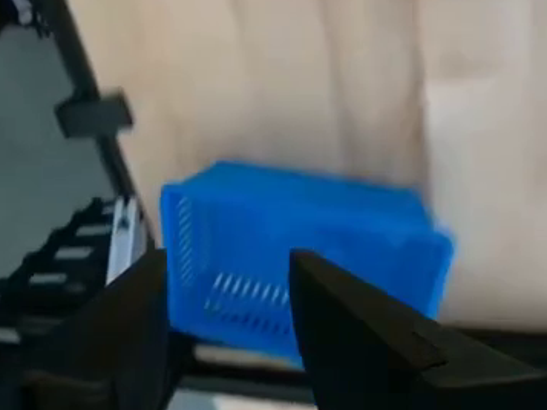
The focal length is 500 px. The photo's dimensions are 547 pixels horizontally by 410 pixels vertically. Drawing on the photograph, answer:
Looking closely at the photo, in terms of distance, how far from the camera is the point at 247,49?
0.927ft

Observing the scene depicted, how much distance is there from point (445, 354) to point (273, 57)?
0.238 meters

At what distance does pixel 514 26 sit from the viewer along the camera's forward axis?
25.0 centimetres

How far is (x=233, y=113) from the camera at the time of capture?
1.006 ft

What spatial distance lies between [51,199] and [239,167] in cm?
141.4

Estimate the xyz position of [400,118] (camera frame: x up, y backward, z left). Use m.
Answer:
(0.048, -0.285, -0.068)

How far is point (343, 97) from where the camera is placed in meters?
0.285

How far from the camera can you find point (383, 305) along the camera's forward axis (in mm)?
82

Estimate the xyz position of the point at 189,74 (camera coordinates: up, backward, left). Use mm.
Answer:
(80, -299, 52)

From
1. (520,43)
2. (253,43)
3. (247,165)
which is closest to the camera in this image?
(520,43)

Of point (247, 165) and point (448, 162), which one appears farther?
point (247, 165)

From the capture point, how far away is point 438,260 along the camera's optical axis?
10.36 inches

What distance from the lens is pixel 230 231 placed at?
0.350 metres

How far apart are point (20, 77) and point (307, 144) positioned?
129.9 cm

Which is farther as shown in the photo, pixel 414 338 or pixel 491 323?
pixel 491 323

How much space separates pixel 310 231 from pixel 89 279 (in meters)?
0.239

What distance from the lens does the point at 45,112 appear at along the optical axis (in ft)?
4.476

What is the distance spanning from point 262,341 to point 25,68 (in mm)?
1279

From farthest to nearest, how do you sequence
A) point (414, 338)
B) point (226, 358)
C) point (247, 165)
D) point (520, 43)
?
point (226, 358), point (247, 165), point (520, 43), point (414, 338)

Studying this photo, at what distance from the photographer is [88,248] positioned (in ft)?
1.679

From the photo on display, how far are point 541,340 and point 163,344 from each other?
305 mm

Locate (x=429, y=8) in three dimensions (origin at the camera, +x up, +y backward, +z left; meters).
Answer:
(0.096, -0.252, -0.074)
